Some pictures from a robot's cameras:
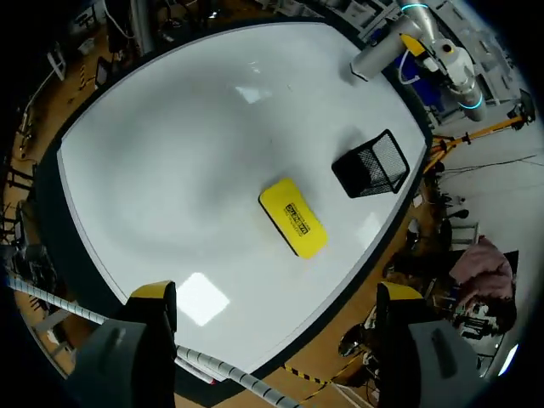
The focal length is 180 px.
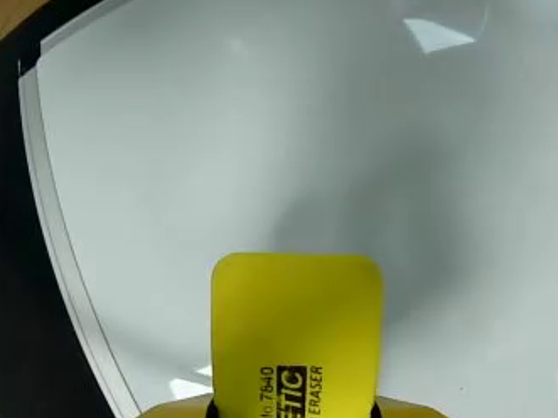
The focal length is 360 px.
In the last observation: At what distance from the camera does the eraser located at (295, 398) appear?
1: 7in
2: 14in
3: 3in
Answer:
3
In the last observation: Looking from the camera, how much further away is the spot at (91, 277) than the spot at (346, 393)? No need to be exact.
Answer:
3in
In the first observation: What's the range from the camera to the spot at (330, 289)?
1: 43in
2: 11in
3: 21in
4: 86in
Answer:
2
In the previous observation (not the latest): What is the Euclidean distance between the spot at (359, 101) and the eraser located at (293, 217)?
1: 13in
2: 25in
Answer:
1
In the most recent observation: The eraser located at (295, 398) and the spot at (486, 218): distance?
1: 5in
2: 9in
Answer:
1
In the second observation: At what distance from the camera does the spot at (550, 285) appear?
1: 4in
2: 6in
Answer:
2
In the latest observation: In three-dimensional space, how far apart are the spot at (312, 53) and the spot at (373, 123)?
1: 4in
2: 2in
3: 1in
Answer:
2
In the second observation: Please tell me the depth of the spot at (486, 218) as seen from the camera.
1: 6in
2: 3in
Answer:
1
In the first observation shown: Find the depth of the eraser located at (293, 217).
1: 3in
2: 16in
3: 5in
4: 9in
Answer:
4
